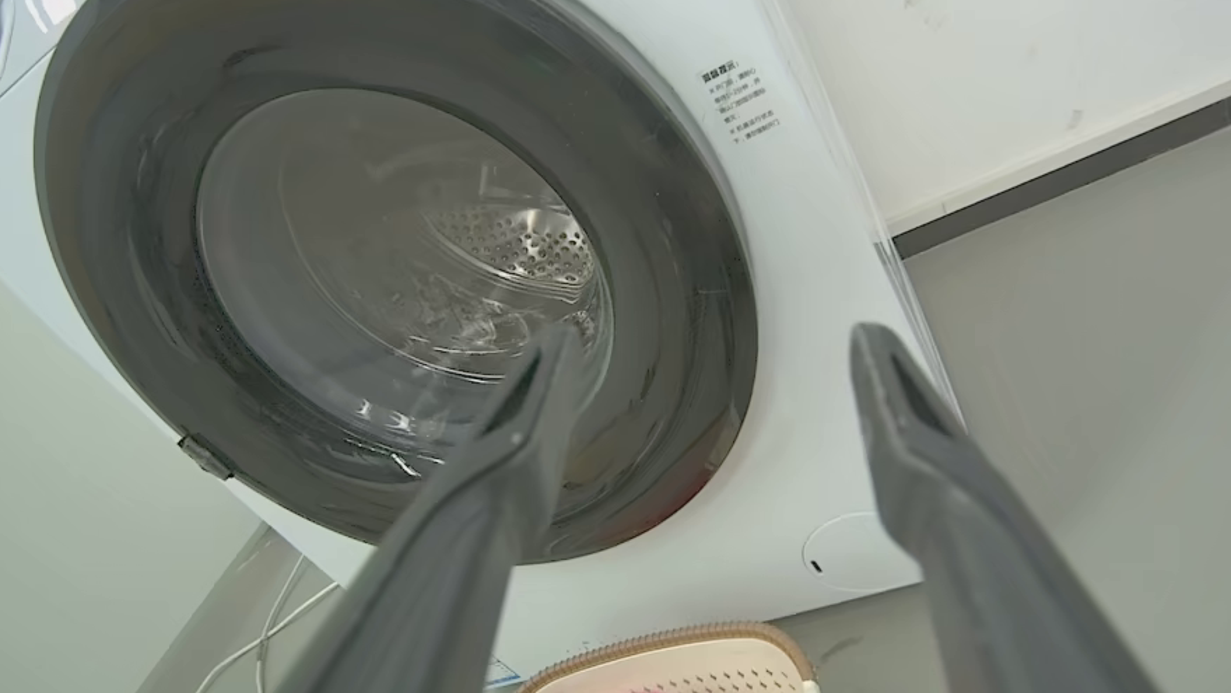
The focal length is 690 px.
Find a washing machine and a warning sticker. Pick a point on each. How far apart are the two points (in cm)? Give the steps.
Washing machine: at (330, 79), depth ≈ 39.5 cm
Warning sticker: at (735, 83), depth ≈ 39.8 cm
Difference across the image ≈ 23.3 cm
Depth difference = 39.8 − 39.5 = 0.3 cm
Straight-line distance = √(difference across the image² + depth difference²) = √(23.3² + 0.3²) = 23.3 cm
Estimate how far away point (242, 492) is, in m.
0.62
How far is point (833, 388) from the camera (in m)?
0.51
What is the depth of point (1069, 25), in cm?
91.1
